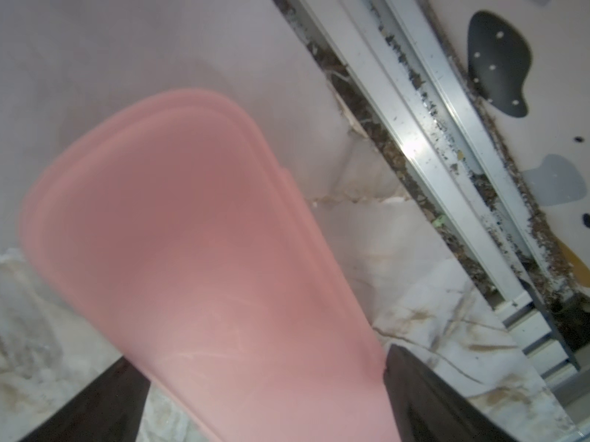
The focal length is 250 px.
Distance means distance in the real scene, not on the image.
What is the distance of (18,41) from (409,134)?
0.13 m

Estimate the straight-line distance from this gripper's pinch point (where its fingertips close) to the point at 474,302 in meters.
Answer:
0.09

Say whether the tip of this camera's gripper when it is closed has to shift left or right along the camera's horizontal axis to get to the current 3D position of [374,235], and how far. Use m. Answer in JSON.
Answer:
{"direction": "right", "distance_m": 0.038}

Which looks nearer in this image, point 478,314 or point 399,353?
point 399,353

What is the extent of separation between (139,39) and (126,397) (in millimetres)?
102

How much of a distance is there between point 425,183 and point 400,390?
0.08 metres

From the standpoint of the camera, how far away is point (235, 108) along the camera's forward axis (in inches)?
2.86

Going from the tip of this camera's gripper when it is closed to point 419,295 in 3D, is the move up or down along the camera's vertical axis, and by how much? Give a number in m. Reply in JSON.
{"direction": "up", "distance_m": 0.021}

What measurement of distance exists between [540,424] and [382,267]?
0.16 metres

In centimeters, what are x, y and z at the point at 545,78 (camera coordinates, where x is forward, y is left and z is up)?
(10.8, -9.7, 5.2)

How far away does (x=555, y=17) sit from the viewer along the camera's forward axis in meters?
0.09

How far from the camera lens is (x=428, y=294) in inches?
4.40

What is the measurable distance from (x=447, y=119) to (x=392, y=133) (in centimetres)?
6.0

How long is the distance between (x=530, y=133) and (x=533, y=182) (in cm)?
3.6

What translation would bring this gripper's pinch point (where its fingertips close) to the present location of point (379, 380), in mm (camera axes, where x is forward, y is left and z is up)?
(16, -45, -14)

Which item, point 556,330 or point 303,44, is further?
point 556,330

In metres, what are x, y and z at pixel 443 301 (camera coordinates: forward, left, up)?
(0.115, -0.063, -0.032)

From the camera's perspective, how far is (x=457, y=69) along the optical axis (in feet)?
0.43

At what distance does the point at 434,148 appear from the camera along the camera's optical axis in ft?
0.36

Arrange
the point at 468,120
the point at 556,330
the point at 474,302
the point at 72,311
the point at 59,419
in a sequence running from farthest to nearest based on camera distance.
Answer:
the point at 556,330 > the point at 468,120 > the point at 474,302 > the point at 72,311 > the point at 59,419

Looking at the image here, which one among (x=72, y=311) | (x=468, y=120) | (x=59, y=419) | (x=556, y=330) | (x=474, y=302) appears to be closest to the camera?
(x=59, y=419)

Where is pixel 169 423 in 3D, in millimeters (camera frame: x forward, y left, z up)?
(115, 62, -92)

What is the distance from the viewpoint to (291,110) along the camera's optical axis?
2.98 inches

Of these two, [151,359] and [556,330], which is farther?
[556,330]

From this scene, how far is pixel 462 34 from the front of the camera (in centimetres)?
11.8

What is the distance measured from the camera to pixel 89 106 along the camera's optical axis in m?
0.07

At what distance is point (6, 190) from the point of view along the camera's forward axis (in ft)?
0.23
